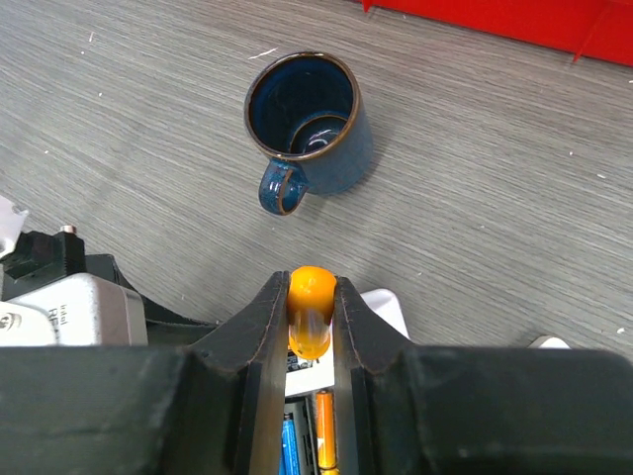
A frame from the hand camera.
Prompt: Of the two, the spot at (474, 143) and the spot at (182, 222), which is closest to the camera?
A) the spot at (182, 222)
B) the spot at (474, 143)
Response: B) the spot at (474, 143)

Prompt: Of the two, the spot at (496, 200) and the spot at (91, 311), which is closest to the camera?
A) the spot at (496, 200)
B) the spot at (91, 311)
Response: B) the spot at (91, 311)

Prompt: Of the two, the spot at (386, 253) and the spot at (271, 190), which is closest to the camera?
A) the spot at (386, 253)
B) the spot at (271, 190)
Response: B) the spot at (271, 190)

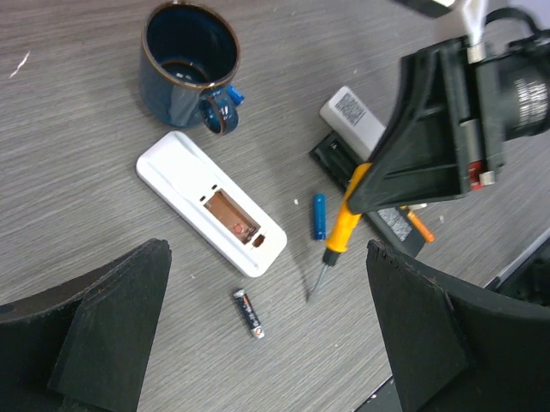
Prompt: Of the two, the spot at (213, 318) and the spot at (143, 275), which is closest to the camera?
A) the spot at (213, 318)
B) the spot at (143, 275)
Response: B) the spot at (143, 275)

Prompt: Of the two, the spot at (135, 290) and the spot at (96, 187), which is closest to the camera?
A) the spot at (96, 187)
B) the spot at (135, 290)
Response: B) the spot at (135, 290)

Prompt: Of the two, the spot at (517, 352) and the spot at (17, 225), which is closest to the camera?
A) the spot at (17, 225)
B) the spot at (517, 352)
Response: B) the spot at (517, 352)

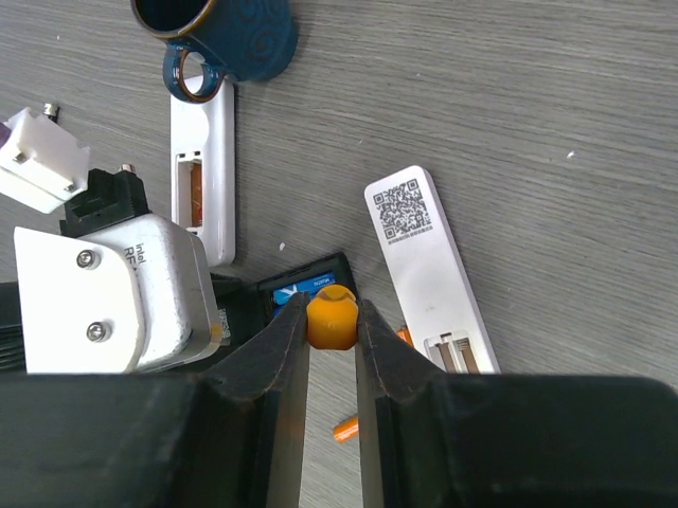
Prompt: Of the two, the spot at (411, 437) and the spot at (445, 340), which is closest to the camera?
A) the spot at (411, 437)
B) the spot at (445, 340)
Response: A) the spot at (411, 437)

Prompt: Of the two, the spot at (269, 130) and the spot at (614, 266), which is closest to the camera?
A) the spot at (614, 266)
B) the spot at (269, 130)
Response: A) the spot at (614, 266)

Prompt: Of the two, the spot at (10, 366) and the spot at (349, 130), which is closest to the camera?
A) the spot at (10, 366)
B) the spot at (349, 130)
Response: A) the spot at (10, 366)

